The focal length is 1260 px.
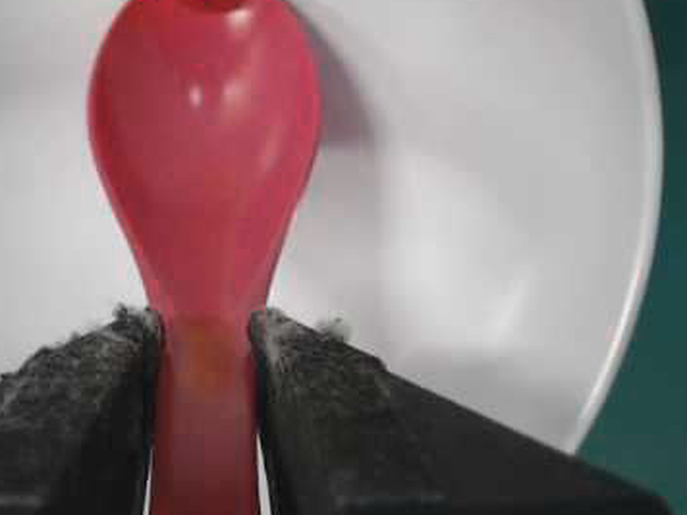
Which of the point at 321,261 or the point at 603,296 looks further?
the point at 321,261

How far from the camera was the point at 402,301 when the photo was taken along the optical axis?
0.211 meters

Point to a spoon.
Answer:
(201, 135)

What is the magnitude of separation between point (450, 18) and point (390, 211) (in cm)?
3.4

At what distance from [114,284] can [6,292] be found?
0.020 metres

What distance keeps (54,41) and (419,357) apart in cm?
8.6

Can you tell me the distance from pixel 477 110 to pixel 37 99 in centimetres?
7.9

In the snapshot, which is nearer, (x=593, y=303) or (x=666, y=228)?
(x=593, y=303)

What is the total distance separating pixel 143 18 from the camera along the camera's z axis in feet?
0.658

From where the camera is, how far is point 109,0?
0.729 ft

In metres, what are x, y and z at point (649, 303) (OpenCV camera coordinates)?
(0.057, 0.009, 0.241)

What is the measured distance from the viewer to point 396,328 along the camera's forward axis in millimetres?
210

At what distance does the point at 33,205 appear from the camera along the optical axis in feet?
0.730

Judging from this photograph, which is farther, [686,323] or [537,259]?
[686,323]

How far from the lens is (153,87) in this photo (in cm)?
19.6

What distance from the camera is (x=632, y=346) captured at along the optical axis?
0.240m

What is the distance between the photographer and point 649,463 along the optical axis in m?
0.240

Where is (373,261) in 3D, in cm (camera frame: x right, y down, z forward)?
(0.5, 0.1, 21.6)
